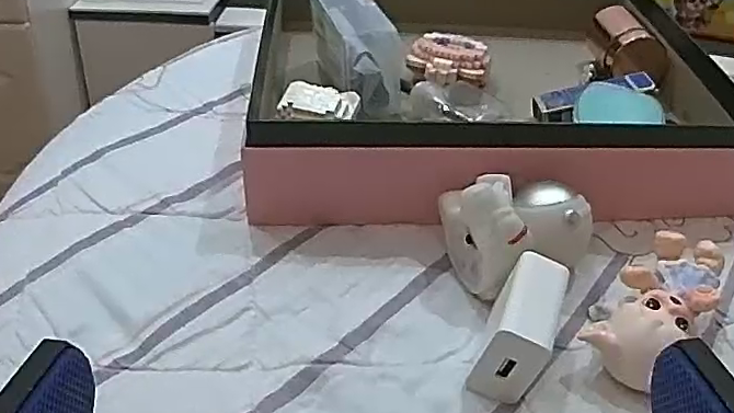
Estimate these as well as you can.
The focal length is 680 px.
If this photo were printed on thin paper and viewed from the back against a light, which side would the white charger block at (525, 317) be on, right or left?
left

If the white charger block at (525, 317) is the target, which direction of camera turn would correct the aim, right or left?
right

